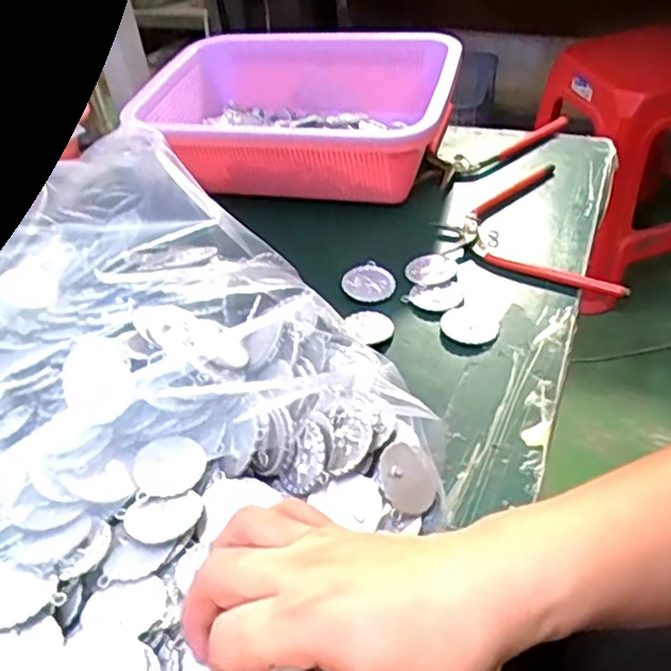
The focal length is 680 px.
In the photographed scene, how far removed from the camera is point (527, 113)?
2123 millimetres

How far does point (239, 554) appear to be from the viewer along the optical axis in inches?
10.48

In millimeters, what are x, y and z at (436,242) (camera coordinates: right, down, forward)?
(78, -72, 525)

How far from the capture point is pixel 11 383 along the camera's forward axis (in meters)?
0.374

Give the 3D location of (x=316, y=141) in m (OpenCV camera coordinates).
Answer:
(-0.014, -0.146, 0.512)

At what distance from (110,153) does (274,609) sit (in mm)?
395

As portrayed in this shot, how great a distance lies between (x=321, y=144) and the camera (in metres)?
0.514

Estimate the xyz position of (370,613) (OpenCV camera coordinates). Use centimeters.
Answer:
(1.2, 9.6, 23.4)

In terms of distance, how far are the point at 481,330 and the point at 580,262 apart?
0.321 feet

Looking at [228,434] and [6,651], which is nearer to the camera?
[6,651]

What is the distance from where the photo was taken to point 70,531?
0.329m

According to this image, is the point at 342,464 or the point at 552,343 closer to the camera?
the point at 342,464

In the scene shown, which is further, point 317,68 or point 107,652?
point 317,68

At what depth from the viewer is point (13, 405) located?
0.380 meters

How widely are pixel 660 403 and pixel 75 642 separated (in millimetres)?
1281

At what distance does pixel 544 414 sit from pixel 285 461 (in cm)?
15.5

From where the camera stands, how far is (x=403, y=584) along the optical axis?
242mm

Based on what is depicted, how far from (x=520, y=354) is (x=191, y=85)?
0.409m

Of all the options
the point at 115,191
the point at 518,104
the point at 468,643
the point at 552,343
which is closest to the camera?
the point at 468,643

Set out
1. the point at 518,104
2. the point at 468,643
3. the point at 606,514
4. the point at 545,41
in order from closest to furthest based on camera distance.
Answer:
the point at 468,643
the point at 606,514
the point at 545,41
the point at 518,104

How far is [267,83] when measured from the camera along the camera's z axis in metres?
0.661

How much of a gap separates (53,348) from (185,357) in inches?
3.32

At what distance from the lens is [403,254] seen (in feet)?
1.729
